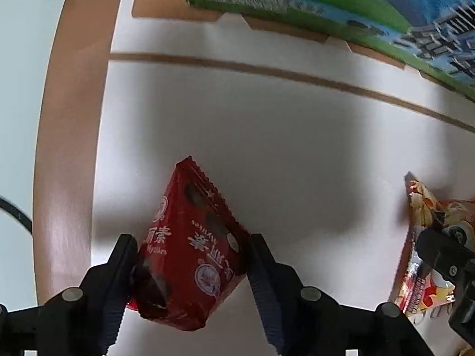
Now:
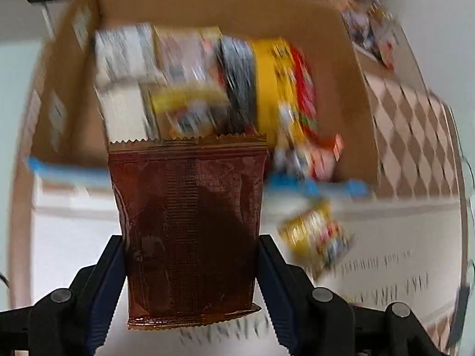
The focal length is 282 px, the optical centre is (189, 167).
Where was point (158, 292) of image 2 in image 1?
moved
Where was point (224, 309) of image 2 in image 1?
moved
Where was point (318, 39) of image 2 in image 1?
out of view
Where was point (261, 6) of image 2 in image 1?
out of view
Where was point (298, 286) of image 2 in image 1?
on the gripper
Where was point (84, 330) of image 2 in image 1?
on the gripper
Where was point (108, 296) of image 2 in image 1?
on the gripper
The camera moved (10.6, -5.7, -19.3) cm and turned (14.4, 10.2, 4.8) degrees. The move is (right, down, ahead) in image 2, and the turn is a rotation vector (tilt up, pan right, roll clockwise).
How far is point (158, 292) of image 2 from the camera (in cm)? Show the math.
Same point in image 1: it moved, so can't triangulate
Depth ~ 10.8 cm
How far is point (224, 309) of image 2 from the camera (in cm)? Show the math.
Same point in image 1: it moved, so can't triangulate
Depth ~ 11.1 cm
